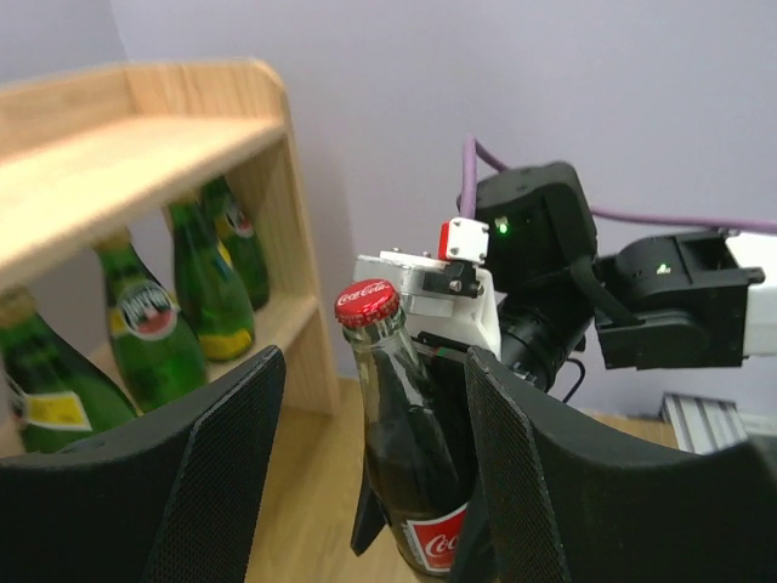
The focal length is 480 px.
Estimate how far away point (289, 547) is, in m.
0.55
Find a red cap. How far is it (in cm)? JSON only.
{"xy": [366, 303], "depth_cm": 19.2}
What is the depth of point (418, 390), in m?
0.21
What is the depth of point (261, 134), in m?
0.44
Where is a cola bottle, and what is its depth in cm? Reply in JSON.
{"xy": [419, 460], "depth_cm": 21.9}
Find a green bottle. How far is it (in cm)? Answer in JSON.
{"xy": [222, 209], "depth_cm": 50.3}
